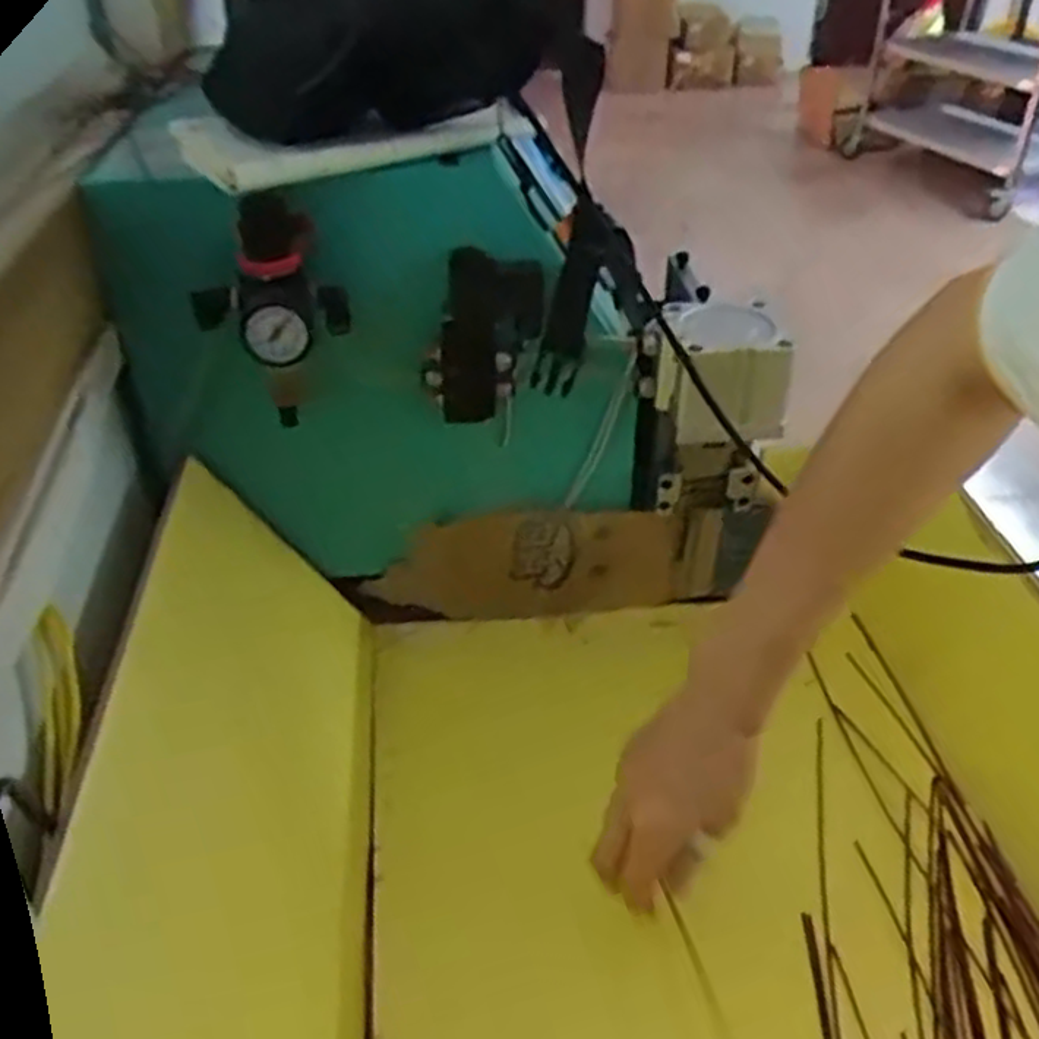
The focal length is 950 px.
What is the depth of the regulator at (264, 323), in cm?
55.9
